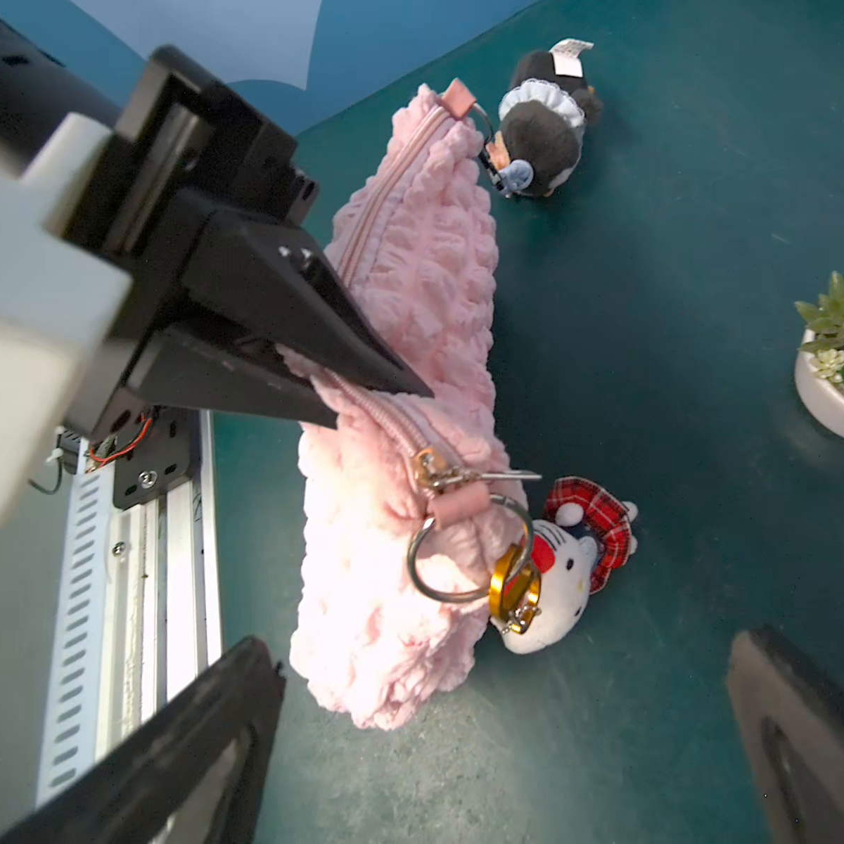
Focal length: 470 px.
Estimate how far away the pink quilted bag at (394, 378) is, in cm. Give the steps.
True size ≈ 25.9 cm
Edge pixels: (389, 139), (403, 725)
Size in the image = √((403 - 389)² + (725 - 139)²) = 586 px
Depth = focal length × true size / size in the image = 470 × 25.9 / 586 = 20.8 cm
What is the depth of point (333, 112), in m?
0.586
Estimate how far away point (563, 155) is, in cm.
38.5
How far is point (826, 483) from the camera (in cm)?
26.3
